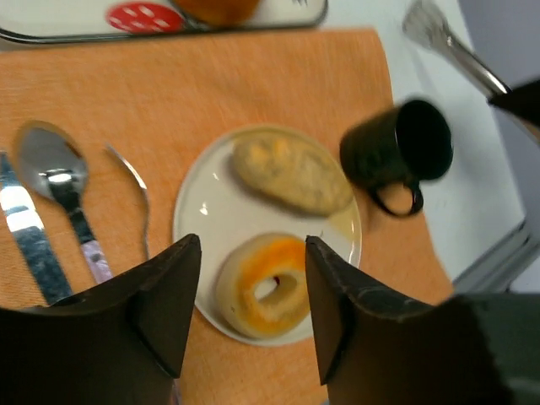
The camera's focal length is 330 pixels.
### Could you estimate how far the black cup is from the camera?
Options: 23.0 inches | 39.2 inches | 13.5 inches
13.5 inches

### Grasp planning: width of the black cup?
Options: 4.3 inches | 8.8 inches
4.3 inches

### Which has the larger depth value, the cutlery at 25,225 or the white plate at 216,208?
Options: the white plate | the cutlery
the white plate

